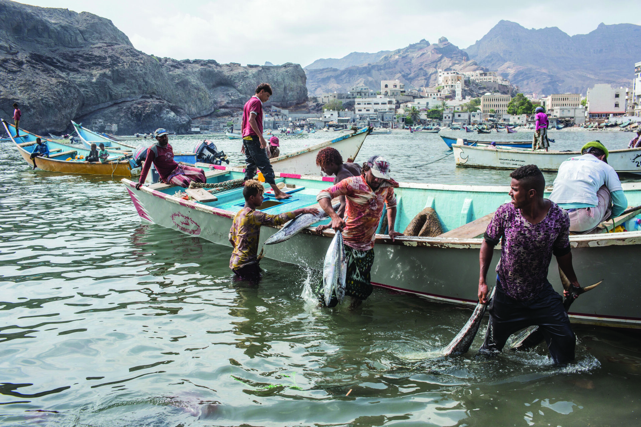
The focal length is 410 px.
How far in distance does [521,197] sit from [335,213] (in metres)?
2.01

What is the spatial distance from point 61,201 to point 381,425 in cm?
1315

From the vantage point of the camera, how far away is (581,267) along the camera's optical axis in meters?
3.97

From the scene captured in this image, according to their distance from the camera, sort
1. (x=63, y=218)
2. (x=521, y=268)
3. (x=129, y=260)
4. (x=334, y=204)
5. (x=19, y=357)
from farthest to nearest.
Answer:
(x=63, y=218), (x=129, y=260), (x=334, y=204), (x=19, y=357), (x=521, y=268)

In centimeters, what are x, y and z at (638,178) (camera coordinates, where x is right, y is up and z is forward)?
(1189, 132, 1527)

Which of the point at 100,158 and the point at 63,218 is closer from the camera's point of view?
the point at 63,218

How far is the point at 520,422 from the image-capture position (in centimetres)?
296

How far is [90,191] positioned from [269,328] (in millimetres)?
13219

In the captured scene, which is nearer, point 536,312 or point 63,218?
point 536,312

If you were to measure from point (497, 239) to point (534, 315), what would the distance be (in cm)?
65

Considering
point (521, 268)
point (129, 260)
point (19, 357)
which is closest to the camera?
point (521, 268)

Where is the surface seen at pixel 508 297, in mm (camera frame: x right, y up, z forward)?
(1482, -663, 3207)

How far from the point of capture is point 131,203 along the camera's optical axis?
42.3ft

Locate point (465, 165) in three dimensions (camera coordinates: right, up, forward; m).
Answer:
(7.44, 2.46, 20.97)

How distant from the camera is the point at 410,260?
5.18 metres

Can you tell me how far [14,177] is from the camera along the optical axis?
730 inches

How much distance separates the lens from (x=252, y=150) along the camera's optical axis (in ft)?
25.6

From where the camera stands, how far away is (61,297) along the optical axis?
18.2 ft

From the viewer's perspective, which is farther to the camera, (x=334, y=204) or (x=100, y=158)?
(x=100, y=158)

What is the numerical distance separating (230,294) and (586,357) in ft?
13.7

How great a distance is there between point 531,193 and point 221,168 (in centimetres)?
961

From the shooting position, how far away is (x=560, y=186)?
4320 millimetres

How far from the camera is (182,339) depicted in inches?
173
